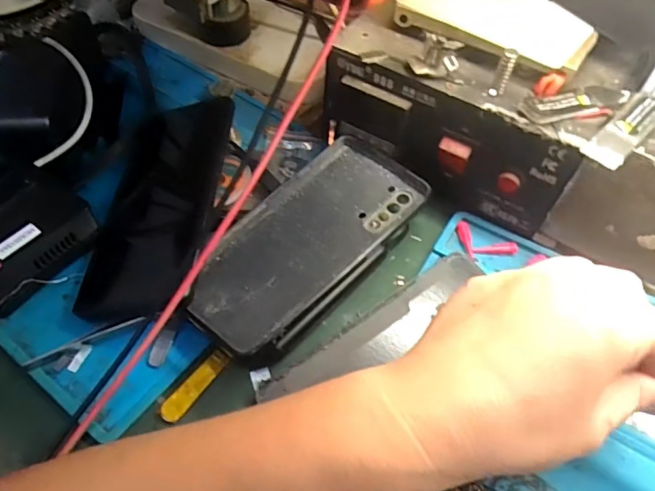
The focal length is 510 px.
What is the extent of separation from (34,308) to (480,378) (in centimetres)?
24.7

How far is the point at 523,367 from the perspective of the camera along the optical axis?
189 millimetres

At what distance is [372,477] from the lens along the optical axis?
17.9 centimetres

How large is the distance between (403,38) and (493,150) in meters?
0.09

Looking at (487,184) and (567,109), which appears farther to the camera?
(487,184)

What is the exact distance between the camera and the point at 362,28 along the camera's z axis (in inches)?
12.94

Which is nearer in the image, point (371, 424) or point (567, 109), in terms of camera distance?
point (371, 424)

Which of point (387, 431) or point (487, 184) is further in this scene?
point (487, 184)

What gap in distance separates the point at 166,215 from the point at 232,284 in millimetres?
170

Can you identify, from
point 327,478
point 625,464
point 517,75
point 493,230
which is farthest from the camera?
point 493,230

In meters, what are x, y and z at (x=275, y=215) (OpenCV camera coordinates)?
(-0.033, -0.019, 0.322)

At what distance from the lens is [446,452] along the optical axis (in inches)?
7.21

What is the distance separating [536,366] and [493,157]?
0.510 ft

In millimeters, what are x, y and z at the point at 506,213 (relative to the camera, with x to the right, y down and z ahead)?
(114, -20, 332)

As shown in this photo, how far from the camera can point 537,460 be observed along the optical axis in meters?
0.19

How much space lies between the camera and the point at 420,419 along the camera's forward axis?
186mm

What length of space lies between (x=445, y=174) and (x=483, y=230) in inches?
1.74

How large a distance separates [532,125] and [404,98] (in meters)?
0.07

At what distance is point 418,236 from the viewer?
34.2 cm

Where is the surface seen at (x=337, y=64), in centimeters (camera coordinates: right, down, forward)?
(0.6, -11.4, 32.4)

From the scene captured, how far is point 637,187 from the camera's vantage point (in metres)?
0.28

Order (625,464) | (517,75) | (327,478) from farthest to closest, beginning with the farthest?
(517,75)
(625,464)
(327,478)

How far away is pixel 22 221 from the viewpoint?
28.7 centimetres
